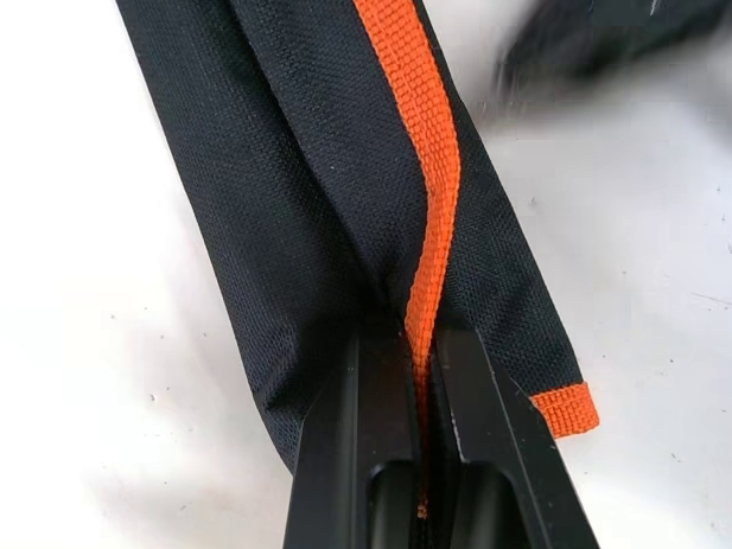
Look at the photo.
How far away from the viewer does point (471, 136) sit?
10.2 cm.
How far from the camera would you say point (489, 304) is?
9.1 cm.
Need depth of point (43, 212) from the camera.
11.1 cm.
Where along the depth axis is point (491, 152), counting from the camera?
11.0 cm.
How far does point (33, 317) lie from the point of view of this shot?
11.0 cm.
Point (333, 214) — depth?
9.7 cm.
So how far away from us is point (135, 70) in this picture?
11.5 cm.
